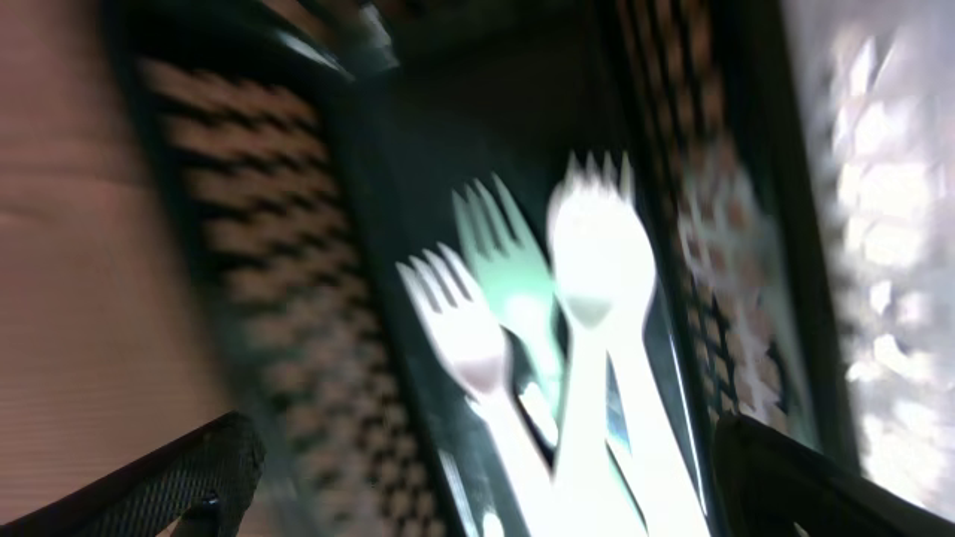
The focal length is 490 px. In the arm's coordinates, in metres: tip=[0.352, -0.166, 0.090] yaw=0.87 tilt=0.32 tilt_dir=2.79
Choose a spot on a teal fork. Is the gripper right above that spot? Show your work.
Teal fork: at (505, 260)
Spot straight below the gripper: (505, 321)
Offset right in the picture ≈ -0.001 m
Offset up in the picture ≈ 0.023 m
Picture right, in the arm's axes = (cos(yaw), sin(yaw)) = (cos(0.87), sin(0.87)) = (0.645, 0.764)
Picture up, in the arm's axes = (-sin(yaw), cos(yaw)) = (-0.764, 0.645)
Move = offset right * picture right + offset up * picture up = -0.001 * (0.645, 0.764) + 0.023 * (-0.764, 0.645) = (-0.018, 0.014) m
Goal = tip + move = (0.352, -0.166) + (-0.018, 0.014) = (0.334, -0.152) m
Length of the move = sqrt((-0.018)^2 + 0.014^2) = 0.023 m
Lined up (within 0.02 m)? 0.023 >= 0.02, so no
